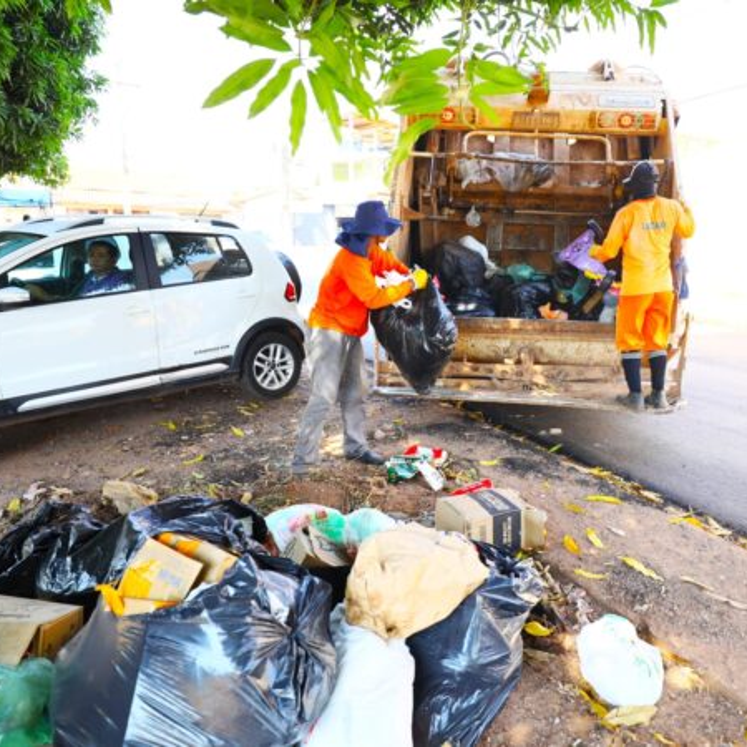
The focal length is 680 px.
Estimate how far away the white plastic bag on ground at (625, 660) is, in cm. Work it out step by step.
Edge pixels: (619, 615), (620, 708)
Physical size ≈ 31.7 cm
Size in the image = sqrt((620 - 619)^2 + (708 - 615)^2) = 93 px
Depth = focal length * physical size / size in the image = 680 * 31.7 / 93 = 231.8 cm
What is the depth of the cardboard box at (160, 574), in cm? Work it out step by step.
Edge pixels: (129, 563), (188, 593)
Physical size ≈ 18.8 cm
Size in the image = sqrt((188 - 129)^2 + (593 - 563)^2) = 66 px
Depth = focal length * physical size / size in the image = 680 * 18.8 / 66 = 193.7 cm
